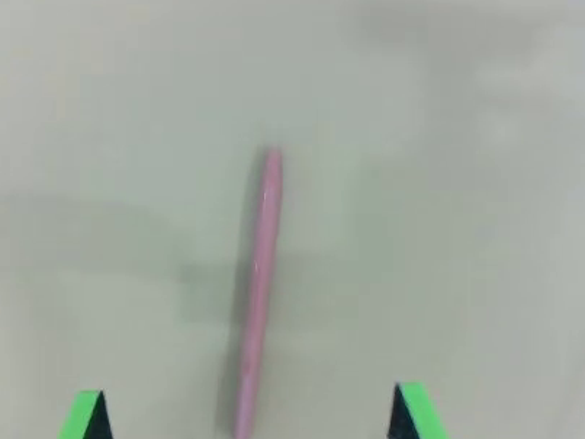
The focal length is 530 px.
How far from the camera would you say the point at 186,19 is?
0.20 metres

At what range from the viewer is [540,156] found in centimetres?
22.0

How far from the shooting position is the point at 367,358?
0.24m

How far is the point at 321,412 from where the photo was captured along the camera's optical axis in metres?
0.24

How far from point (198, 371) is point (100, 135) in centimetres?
11.7

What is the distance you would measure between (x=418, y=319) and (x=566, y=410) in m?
0.11

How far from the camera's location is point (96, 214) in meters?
0.22

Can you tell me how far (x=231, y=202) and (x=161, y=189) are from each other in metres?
0.03

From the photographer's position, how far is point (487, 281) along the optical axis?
0.759 feet

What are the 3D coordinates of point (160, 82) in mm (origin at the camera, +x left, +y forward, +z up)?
(54, 210, 58)

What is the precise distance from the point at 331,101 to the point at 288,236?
0.06m

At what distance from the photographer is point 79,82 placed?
0.21 m

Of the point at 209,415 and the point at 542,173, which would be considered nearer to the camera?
the point at 542,173

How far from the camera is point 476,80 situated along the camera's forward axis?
0.21m

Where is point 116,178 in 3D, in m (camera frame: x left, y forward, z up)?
(0.075, 0.218, 0.018)

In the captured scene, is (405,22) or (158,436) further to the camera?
(158,436)

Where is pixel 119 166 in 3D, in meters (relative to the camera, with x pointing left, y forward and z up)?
(0.073, 0.217, 0.023)

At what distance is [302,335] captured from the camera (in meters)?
0.23

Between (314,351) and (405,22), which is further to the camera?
(314,351)

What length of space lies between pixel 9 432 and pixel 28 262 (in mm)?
105

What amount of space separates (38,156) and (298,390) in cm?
16.2
